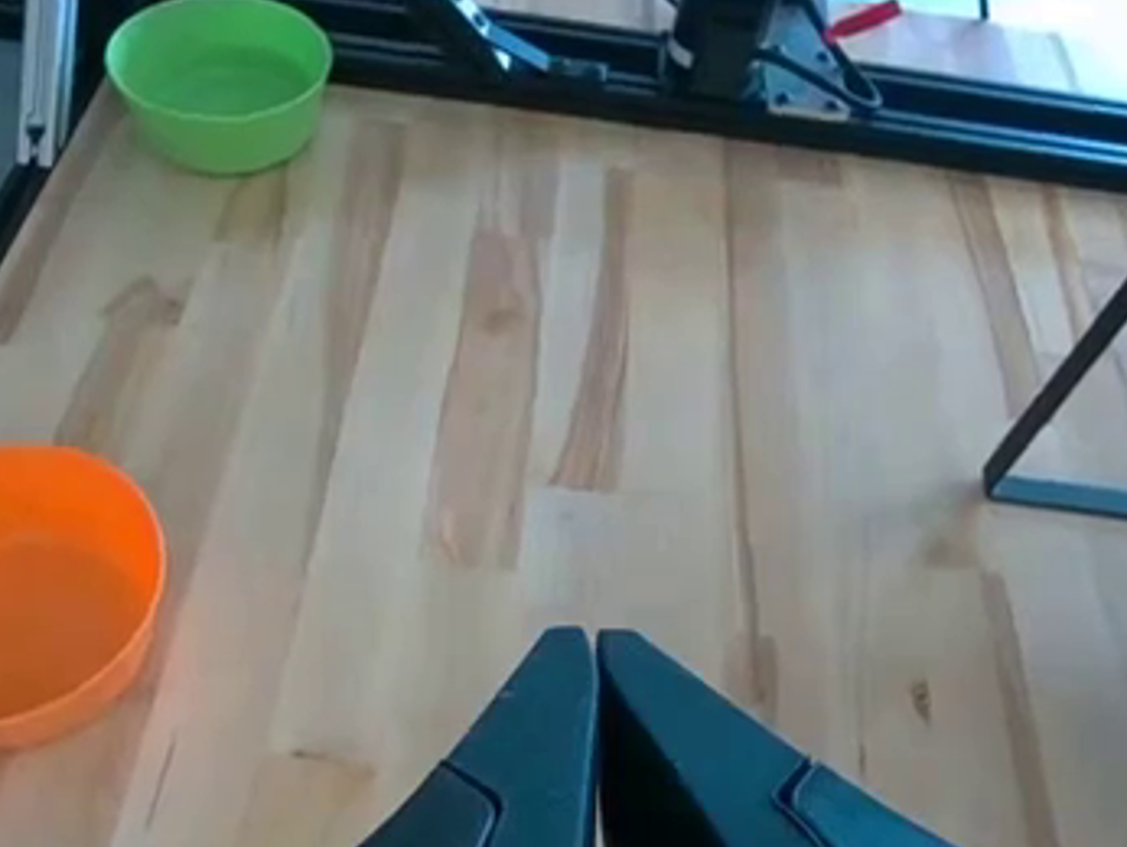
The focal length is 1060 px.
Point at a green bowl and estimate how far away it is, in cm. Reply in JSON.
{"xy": [219, 57], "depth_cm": 62.4}
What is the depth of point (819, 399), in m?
0.531
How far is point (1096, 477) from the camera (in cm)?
52.0
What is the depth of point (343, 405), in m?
0.498
